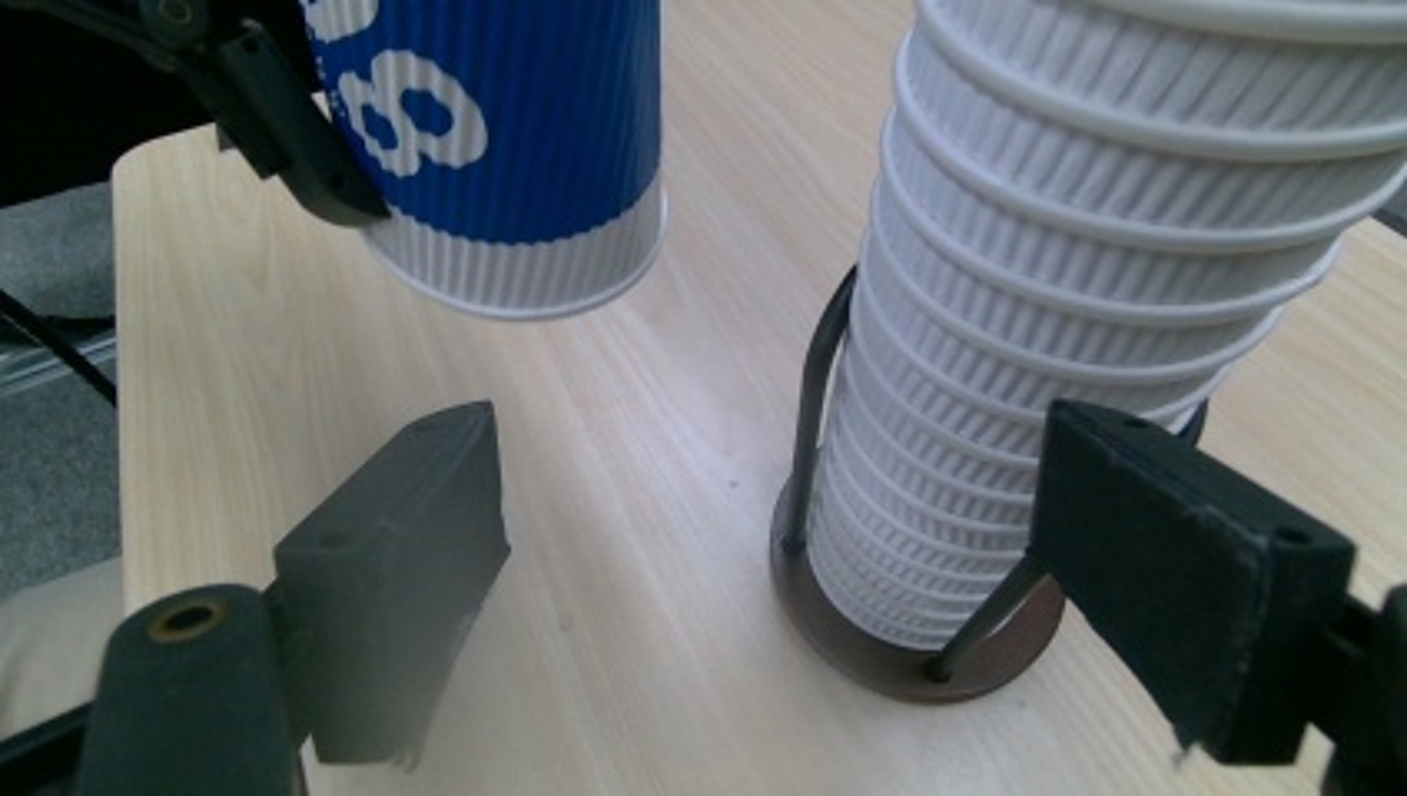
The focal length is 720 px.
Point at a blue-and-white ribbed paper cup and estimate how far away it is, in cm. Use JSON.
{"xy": [489, 91], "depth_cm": 11.7}
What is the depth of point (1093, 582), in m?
0.085
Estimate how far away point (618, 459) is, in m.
0.305
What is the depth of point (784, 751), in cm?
23.9
